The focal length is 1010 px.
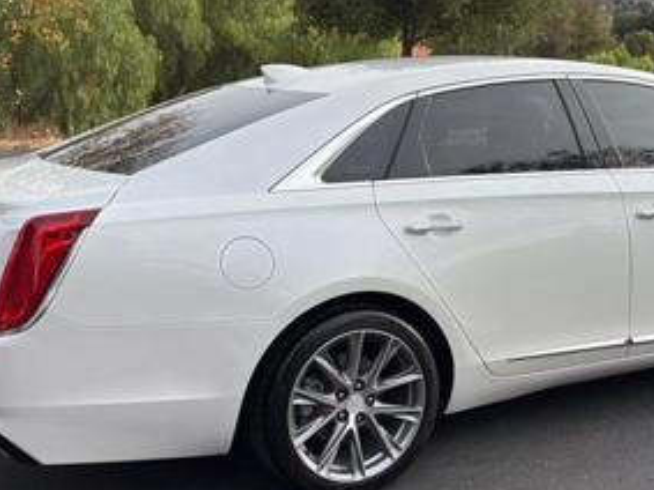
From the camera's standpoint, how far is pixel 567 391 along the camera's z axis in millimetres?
4572

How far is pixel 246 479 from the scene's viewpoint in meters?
3.85

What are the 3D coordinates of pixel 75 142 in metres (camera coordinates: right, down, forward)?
(-1.03, -0.43, 4.32)

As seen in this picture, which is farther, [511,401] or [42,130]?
[42,130]

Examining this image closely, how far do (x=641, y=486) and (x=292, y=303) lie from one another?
1443 mm

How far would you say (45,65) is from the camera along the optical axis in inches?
857

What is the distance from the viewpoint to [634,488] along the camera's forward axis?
355 cm

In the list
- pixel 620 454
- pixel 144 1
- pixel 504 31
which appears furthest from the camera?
pixel 144 1

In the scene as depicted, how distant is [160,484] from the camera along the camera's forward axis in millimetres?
3866

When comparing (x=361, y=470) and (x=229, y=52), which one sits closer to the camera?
(x=361, y=470)

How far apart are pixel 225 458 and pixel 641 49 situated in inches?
1927

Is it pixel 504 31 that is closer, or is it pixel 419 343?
pixel 419 343

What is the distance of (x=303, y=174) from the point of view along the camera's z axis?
3.49 meters

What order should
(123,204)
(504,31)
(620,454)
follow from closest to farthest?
(123,204) → (620,454) → (504,31)

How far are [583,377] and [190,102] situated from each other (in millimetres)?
2014

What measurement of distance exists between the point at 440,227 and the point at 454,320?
35 centimetres

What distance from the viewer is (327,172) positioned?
11.6 feet

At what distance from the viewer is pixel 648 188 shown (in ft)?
13.2

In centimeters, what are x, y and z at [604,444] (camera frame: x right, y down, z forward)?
(111, 80, 394)

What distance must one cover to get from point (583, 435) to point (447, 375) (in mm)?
721

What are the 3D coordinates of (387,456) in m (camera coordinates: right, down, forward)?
(0.22, 0.76, 3.62)

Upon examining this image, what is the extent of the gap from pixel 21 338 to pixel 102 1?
64.8ft

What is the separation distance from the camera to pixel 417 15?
1977 cm
